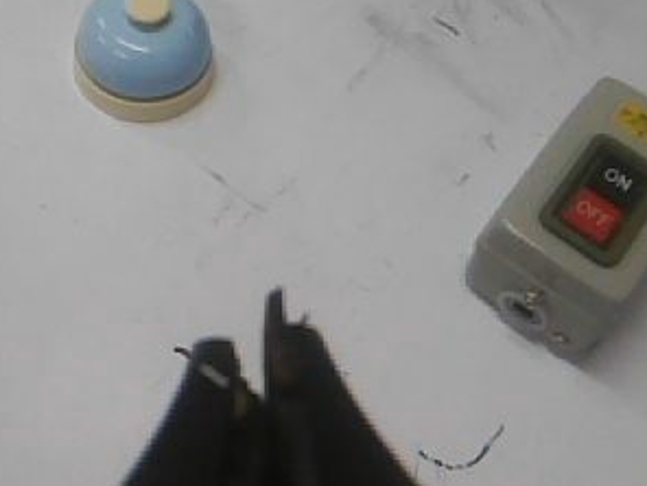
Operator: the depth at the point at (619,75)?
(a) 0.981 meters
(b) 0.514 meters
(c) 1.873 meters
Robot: (b)
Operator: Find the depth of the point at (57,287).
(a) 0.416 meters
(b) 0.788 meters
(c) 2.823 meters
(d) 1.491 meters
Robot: (a)
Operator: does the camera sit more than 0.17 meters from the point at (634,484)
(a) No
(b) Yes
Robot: (b)
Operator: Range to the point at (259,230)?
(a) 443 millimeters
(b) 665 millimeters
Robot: (a)
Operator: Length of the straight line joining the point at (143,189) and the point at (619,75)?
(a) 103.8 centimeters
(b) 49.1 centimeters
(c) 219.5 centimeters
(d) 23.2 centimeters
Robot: (d)
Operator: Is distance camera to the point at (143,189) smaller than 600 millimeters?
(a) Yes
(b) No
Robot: (a)
